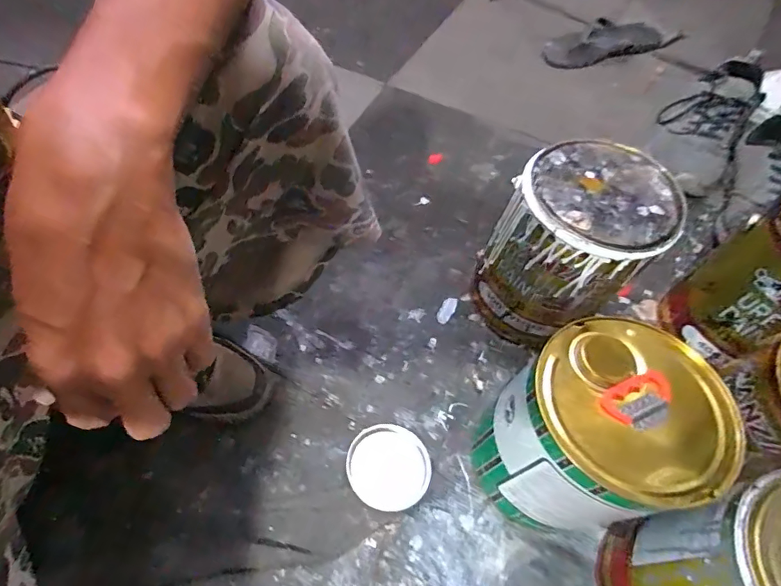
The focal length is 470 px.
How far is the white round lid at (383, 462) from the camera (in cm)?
54.3
